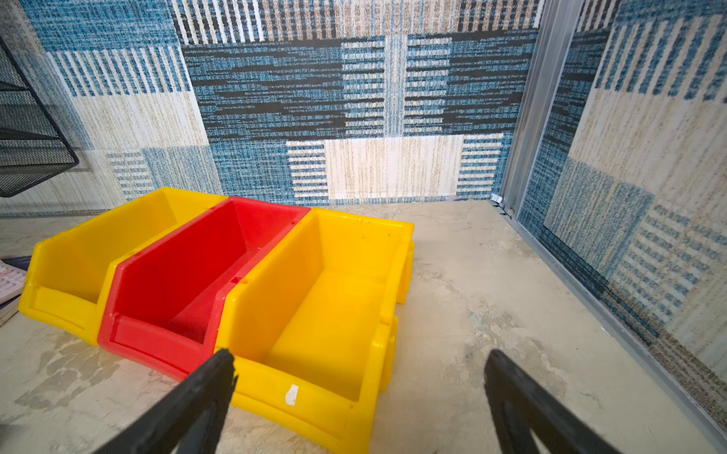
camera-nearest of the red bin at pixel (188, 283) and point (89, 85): the red bin at pixel (188, 283)
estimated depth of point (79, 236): 29.5 centimeters
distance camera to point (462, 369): 22.0 centimeters
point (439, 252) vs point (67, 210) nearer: point (439, 252)
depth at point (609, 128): 30.7 centimeters
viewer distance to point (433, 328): 25.4 centimeters
